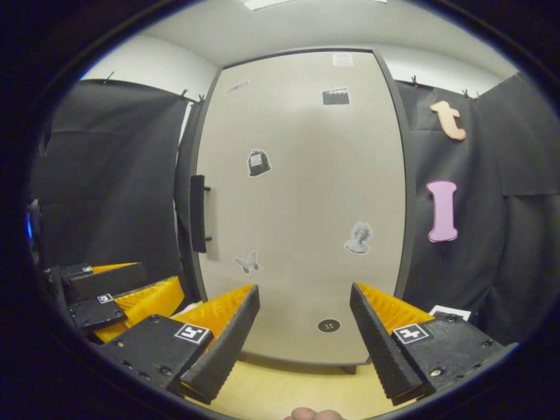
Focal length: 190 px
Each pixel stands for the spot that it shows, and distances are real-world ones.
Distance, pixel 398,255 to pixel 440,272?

76.9 centimetres.

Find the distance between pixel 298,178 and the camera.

27.2 centimetres.

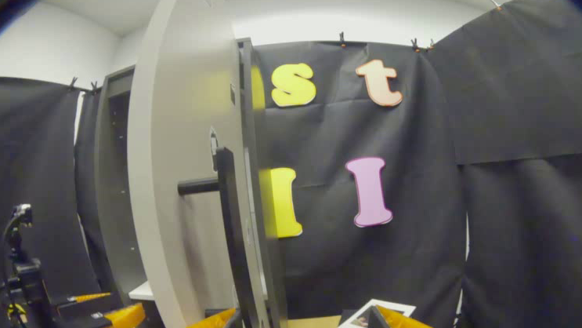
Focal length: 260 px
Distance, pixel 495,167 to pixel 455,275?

57.3 centimetres.

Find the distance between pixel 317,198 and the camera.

100.8 centimetres.

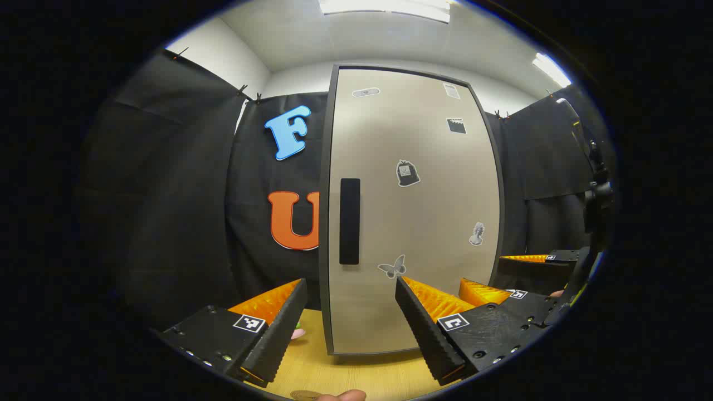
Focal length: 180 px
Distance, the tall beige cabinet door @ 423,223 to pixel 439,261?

8.9 centimetres.

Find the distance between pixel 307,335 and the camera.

46.3 centimetres.

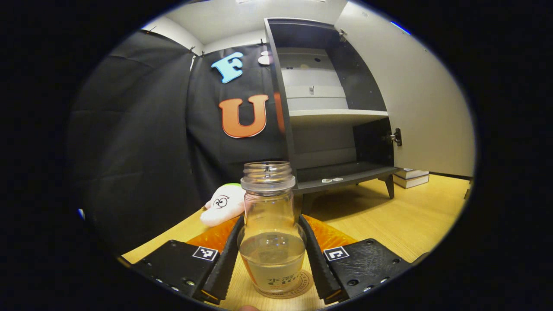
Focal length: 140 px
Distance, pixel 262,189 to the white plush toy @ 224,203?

33.9 centimetres.

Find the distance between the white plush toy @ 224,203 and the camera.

37.1 centimetres.

